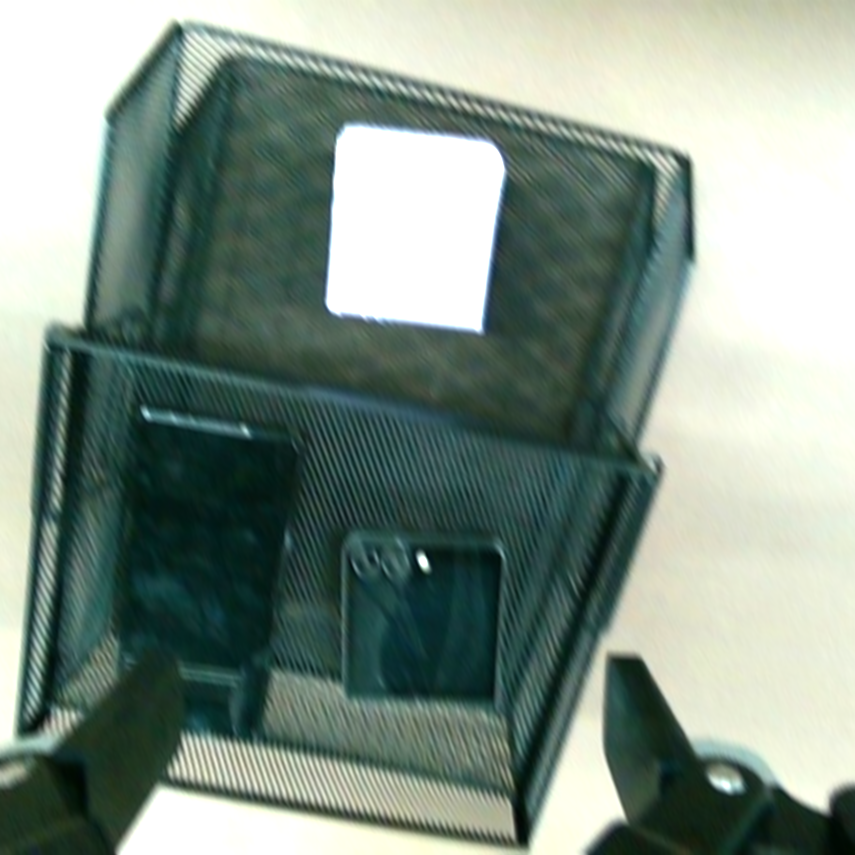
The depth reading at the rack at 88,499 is 34.4 cm.
